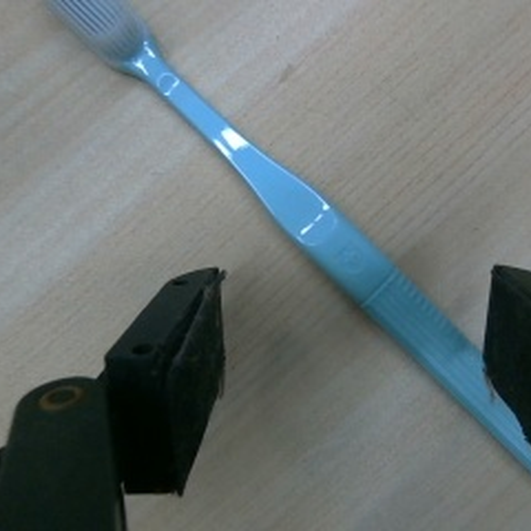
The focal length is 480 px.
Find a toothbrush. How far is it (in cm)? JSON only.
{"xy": [392, 290], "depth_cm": 11.5}
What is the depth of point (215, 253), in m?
0.116
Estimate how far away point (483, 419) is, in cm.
12.0
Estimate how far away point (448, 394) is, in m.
0.123
